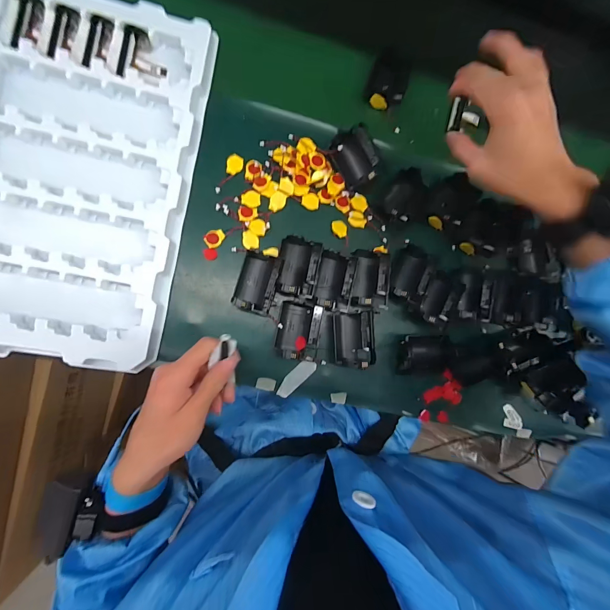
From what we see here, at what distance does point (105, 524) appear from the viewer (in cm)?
29.6

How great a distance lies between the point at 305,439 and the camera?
0.47m

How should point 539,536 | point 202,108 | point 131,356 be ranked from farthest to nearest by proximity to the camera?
point 202,108
point 131,356
point 539,536

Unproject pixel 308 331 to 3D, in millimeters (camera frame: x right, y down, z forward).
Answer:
(5, 34, 406)

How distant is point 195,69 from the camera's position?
403mm

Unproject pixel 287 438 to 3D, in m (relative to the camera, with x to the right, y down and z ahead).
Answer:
(-0.025, 0.195, 0.466)

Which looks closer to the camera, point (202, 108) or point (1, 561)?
point (202, 108)

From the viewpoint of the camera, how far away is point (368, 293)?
1.381ft

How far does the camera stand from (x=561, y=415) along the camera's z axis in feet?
1.51

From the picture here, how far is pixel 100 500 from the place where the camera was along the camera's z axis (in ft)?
0.98

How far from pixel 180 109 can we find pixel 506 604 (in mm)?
546

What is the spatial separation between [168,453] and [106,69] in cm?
43.4

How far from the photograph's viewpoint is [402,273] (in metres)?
0.43

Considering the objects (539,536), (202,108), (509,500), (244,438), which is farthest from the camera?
(244,438)

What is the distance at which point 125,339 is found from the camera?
1.241ft

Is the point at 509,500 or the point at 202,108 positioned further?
the point at 202,108

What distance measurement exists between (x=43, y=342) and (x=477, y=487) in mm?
490

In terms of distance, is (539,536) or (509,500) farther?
(509,500)

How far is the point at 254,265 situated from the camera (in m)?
0.41

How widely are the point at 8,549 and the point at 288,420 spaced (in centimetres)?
53.1

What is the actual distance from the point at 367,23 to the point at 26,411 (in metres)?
0.93

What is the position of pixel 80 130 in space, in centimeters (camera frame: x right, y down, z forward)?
(-25.7, -20.0, 38.0)

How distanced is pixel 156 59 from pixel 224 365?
1.271 feet
